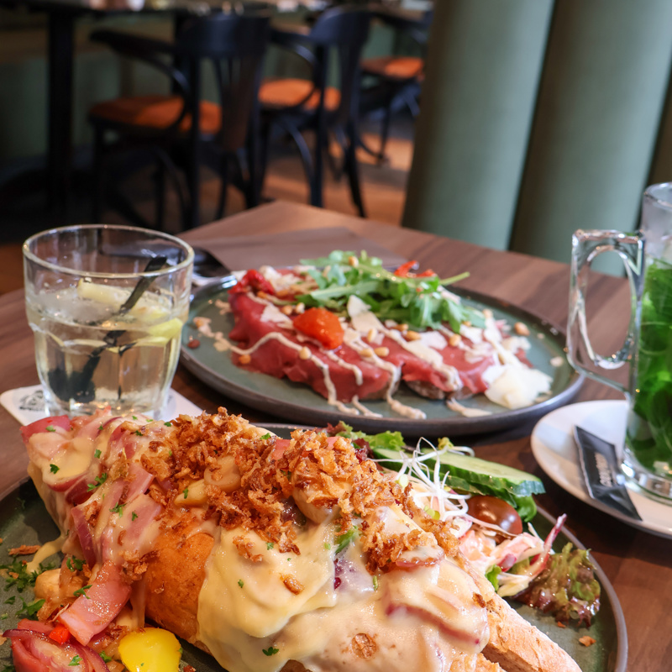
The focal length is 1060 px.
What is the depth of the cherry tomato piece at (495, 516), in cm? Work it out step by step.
Endpoints: (467, 499), (522, 524)
Real size ≈ 3.0 cm
Size in pixels = √((522 - 467)² + (524 - 499)²) = 60 px
Distance from the camera = focal length × real size / size in pixels = 1060 × 3.0 / 60 = 53.0 cm
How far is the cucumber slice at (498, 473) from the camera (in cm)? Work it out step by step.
Endpoints: (440, 466), (544, 490)
Real size ≈ 5.4 cm
Size in pixels = √((544 - 440)² + (490 - 466)²) = 107 px
Distance from the camera = focal length × real size / size in pixels = 1060 × 5.4 / 107 = 53.5 cm
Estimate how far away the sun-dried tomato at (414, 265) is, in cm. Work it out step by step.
Endpoints: (393, 274), (436, 274)
Real size ≈ 3.3 cm
Size in pixels = 436 - 393 = 43 px
Distance from the camera = focal length × real size / size in pixels = 1060 × 3.3 / 43 = 81.3 cm
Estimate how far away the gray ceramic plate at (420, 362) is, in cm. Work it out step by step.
Endpoints: (183, 347), (582, 382)
Real size ≈ 25.5 cm
Size in pixels = √((582 - 183)² + (382 - 347)²) = 401 px
Distance from the camera = focal length × real size / size in pixels = 1060 × 25.5 / 401 = 67.4 cm
